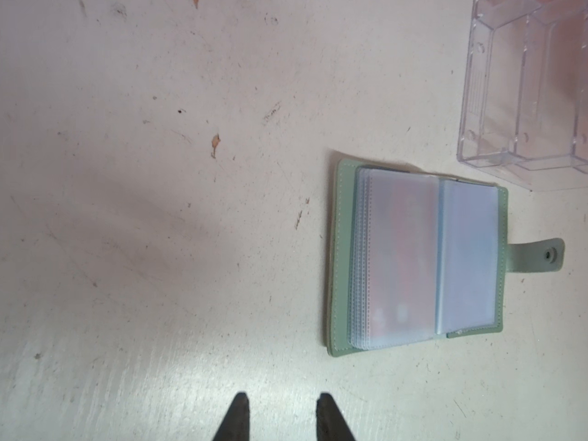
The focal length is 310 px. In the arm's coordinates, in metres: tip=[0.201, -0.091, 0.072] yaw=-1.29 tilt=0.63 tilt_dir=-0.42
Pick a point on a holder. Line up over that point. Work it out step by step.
Holder: at (338, 255)
Spot straight below the gripper: (224, 349)
Offset right in the picture ≈ 0.064 m
Offset up in the picture ≈ 0.042 m
Picture right, in the arm's axes = (cos(yaw), sin(yaw)) = (cos(-1.29), sin(-1.29)) = (0.277, -0.961)
Picture up, in the arm's axes = (-sin(yaw), cos(yaw)) = (0.961, 0.277)
Move = offset right * picture right + offset up * picture up = 0.064 * (0.277, -0.961) + 0.042 * (0.961, 0.277) = (0.058, -0.050) m
Target = tip + move = (0.201, -0.091) + (0.058, -0.050) = (0.259, -0.141) m
Length of the move = sqrt(0.058^2 + (-0.050)^2) = 0.077 m
Already lined up (within 0.02 m)? 0.077 >= 0.02, so no
